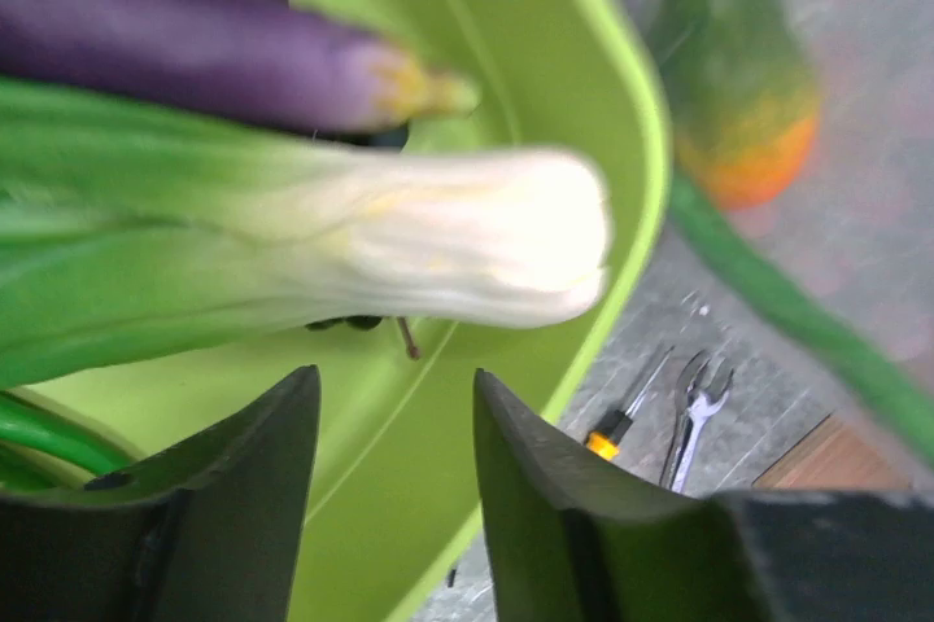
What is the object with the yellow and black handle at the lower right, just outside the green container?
It is a screwdriver.
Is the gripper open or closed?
The gripper is open, with a clear gap between its two fingers.
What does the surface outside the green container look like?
It is a gray, scuffed surface with scratches and marks on it.
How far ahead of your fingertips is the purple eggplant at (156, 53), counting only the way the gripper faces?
0.058 meters
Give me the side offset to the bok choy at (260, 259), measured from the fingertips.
left 0.036 meters
